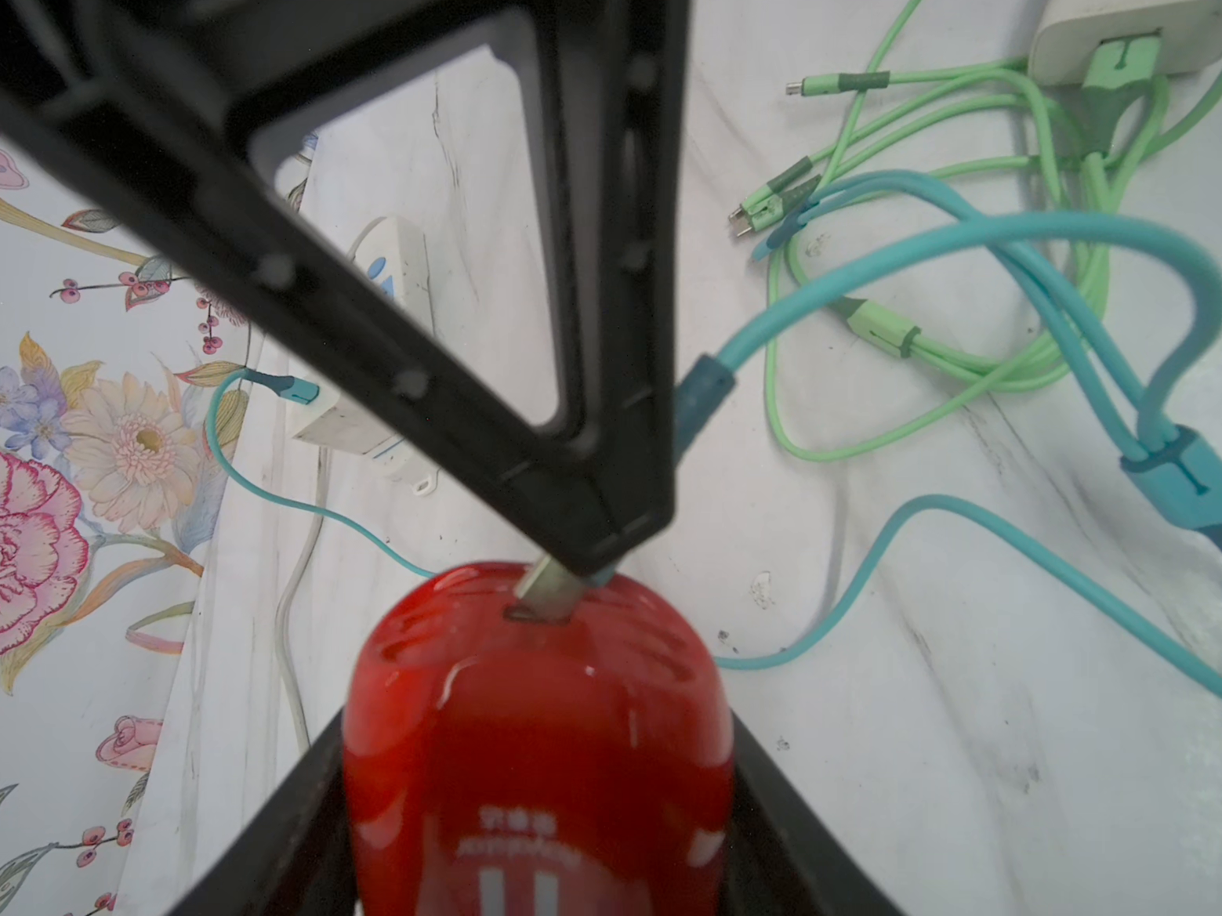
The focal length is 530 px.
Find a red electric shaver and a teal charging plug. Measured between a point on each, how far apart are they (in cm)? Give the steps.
Red electric shaver: at (525, 675), depth ≈ 6.6 cm
Teal charging plug: at (702, 389), depth ≈ 6.8 cm
Gap in the image plane ≈ 4.0 cm
Depth gap = 6.8 − 6.6 = 0.2 cm
Distance = √(gap in the image plane² + depth gap²) = √(4.0² + 0.2²) = 4.0 cm
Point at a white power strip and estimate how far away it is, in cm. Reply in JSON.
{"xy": [397, 262], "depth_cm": 37.5}
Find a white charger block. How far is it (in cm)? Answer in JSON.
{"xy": [1136, 23], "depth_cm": 15.5}
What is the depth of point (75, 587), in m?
0.480
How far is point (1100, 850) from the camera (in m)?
0.145
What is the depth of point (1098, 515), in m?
0.158
